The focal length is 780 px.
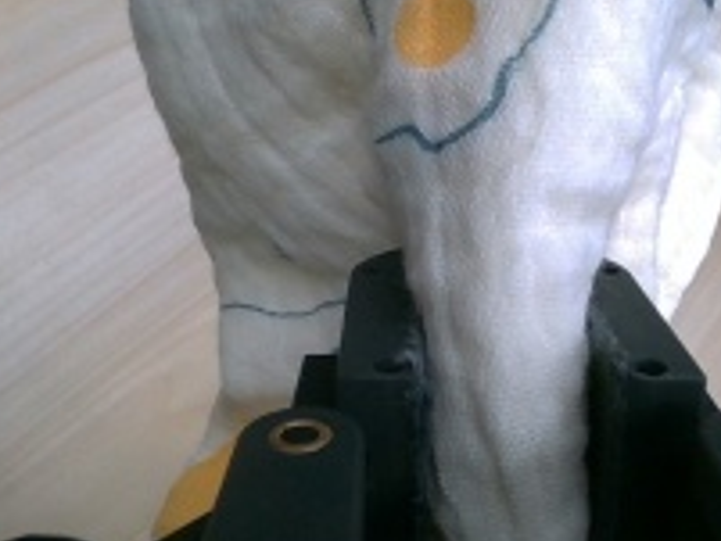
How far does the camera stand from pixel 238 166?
108 mm

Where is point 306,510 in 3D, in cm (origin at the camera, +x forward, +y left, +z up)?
(6.2, 0.4, -1.9)

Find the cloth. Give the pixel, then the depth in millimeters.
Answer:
(460,105), 81 millimeters

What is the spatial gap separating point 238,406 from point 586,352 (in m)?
0.070

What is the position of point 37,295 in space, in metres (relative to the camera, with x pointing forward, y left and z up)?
(0.274, 0.110, -0.009)

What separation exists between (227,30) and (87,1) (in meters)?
0.246

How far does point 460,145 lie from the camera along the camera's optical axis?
8.1 centimetres

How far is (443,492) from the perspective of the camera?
85mm

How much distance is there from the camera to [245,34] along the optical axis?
97mm

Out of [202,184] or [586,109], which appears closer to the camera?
[586,109]

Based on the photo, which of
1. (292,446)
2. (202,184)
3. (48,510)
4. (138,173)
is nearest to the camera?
(292,446)

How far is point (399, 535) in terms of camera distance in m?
0.080

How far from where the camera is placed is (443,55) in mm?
81

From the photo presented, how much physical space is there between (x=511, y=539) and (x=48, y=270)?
232 mm

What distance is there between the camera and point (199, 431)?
27.6cm

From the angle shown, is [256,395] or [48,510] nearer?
[256,395]

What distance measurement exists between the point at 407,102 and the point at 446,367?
29mm

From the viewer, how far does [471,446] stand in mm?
83
